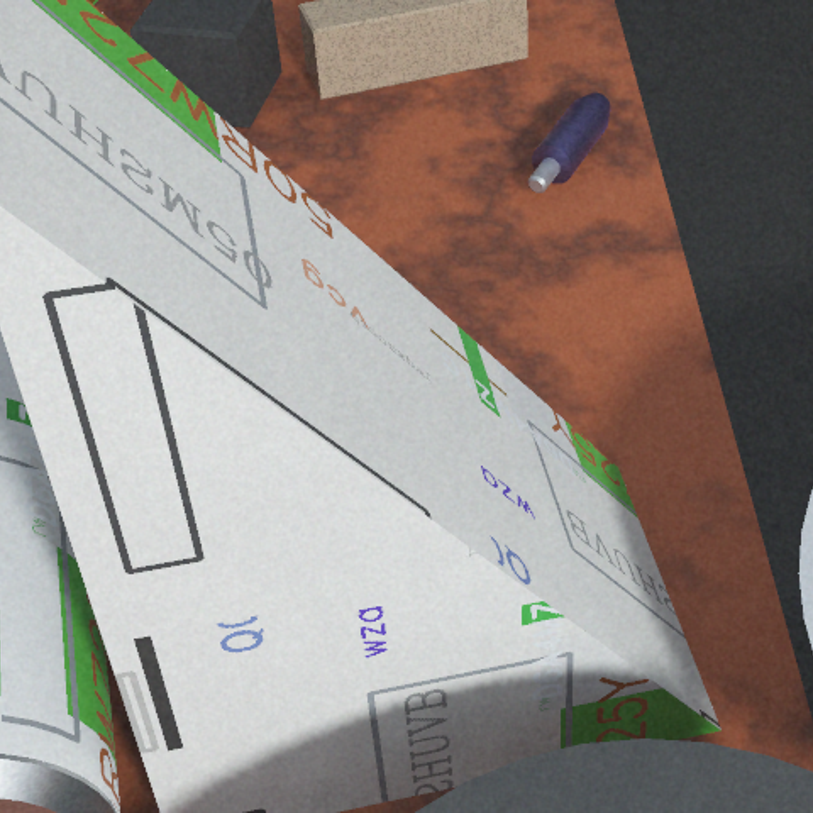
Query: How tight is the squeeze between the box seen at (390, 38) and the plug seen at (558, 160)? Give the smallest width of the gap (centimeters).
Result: 4
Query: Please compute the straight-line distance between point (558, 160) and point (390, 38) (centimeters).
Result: 7
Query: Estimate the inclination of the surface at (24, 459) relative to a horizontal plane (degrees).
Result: 45
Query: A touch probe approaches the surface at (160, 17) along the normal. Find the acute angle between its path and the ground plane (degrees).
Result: 89
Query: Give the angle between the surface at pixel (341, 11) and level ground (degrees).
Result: 0
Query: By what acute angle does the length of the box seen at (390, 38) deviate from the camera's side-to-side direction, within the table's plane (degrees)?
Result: 17
